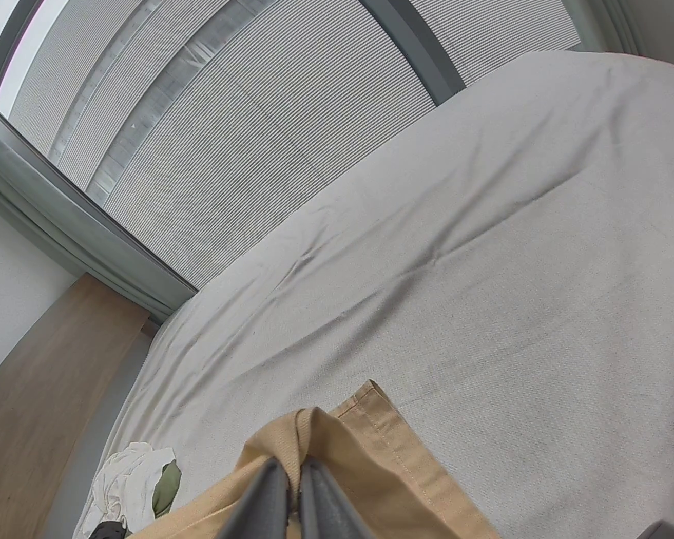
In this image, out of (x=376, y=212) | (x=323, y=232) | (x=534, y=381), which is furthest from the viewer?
(x=323, y=232)

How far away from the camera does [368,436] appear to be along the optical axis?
0.652 ft

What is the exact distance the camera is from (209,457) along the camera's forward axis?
0.287 m

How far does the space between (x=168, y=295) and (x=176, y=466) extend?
0.948 metres

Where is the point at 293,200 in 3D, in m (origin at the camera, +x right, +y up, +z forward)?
(-0.166, 0.276, 1.053)

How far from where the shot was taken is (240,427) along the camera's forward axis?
0.975 feet

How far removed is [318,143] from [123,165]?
2.655ft

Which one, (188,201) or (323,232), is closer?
(323,232)

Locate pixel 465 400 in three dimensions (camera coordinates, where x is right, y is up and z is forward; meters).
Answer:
(0.102, -0.095, 0.181)

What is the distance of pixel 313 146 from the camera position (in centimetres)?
98.0

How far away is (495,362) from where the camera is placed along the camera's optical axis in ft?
0.622

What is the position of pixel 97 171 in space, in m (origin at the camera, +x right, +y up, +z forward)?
(-1.018, 0.487, 0.868)

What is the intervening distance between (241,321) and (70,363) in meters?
0.826

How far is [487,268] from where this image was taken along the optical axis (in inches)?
10.25

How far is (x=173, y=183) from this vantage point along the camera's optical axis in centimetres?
95.8

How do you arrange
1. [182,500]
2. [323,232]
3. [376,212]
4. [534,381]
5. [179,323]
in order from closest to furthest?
[534,381] < [182,500] < [376,212] < [323,232] < [179,323]

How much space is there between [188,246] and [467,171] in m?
1.096

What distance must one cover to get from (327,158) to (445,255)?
2.687 ft

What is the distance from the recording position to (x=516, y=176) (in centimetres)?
33.1

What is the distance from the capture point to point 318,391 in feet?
0.891

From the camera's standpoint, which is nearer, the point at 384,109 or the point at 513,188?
the point at 513,188

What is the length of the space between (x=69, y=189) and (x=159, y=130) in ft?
1.742

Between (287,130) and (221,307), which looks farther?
(287,130)
